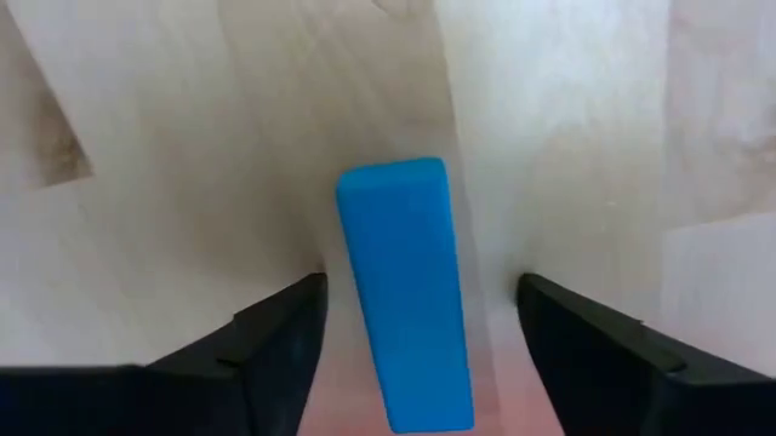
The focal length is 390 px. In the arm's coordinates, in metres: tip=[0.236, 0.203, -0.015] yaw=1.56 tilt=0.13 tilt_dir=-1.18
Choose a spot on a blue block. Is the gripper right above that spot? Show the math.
Blue block: at (406, 291)
Going straight down, the gripper lands at: (427, 287)
Gap right in the image ≈ -0.004 m
Gap up in the image ≈ 0.015 m
Image right, in the arm's axes = (cos(yaw), sin(yaw)) = (cos(1.56), sin(1.56)) = (0.011, 1.000)
Image up, in the arm's axes = (-sin(yaw), cos(yaw)) = (-1.000, 0.011)
Move = gap right * image right + gap up * image up = -0.004 * (0.011, 1.000) + 0.015 * (-1.000, 0.011) = (-0.015, -0.004) m
Goal = tip + move = (0.236, 0.203) + (-0.015, -0.004) = (0.221, 0.199) m
Length of the move = sqrt((-0.015)^2 + (-0.004)^2) = 0.016 m
Lined up (within 0.02 m)? 0.016 < 0.02, so yes
